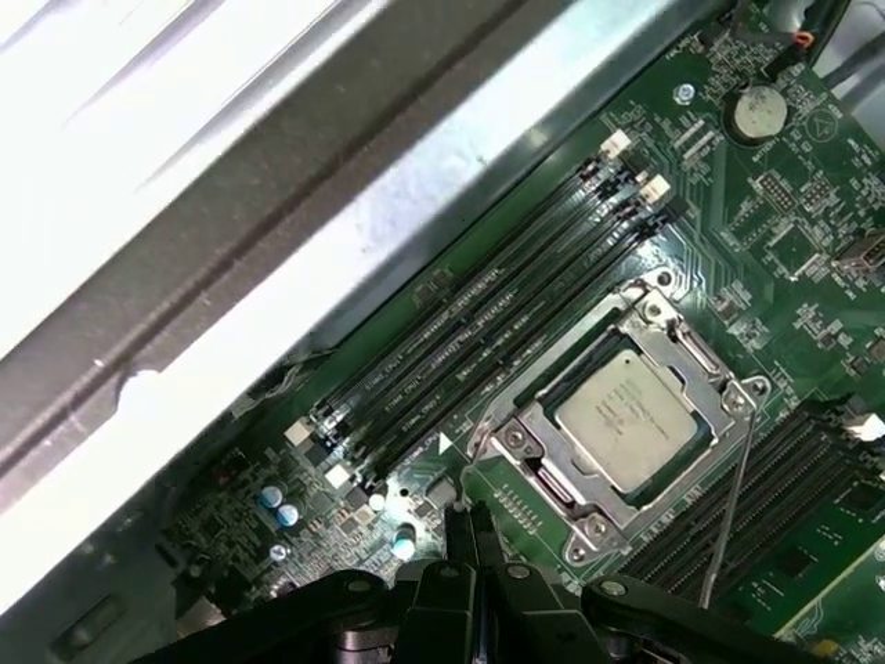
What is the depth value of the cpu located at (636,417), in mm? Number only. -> 199
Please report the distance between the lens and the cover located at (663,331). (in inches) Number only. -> 7.9
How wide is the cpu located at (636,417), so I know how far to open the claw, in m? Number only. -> 0.043
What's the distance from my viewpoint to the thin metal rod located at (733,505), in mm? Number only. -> 199
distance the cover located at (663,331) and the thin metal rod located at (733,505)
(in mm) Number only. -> 69
